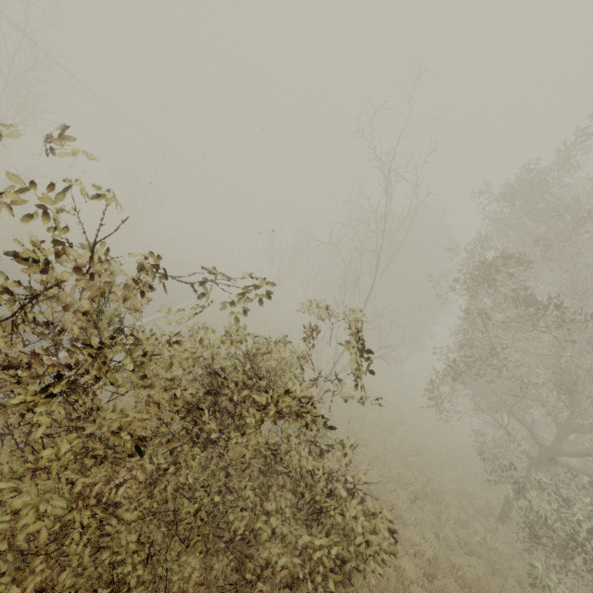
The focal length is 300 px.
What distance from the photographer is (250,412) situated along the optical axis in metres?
3.31

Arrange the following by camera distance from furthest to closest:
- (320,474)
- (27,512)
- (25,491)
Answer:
(320,474) > (27,512) > (25,491)

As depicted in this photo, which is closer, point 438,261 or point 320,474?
point 320,474

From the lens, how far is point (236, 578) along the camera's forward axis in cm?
564

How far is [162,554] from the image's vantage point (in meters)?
3.89

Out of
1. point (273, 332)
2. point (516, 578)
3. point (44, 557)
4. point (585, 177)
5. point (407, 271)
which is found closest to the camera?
point (44, 557)

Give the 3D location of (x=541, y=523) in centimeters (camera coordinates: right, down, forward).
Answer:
(698, 648, 845)

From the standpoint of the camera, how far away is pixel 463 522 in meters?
10.6

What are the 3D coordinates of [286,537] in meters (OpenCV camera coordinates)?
(-0.14, 3.56, 4.37)

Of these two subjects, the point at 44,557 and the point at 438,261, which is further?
the point at 438,261

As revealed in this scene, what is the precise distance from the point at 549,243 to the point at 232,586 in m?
12.4

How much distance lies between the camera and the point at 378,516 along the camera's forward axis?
4.66m

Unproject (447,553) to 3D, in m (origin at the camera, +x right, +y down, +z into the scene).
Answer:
(4.59, 7.79, 8.98)

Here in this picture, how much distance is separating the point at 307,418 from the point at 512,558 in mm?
12395

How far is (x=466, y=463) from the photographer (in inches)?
653

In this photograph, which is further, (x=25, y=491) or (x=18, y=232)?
(x=18, y=232)

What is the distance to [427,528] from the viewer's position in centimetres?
936

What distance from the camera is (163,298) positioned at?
63.9ft

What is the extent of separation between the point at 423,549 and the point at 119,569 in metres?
8.45

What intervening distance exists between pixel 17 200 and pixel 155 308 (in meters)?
16.5

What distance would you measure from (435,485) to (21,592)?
520 inches
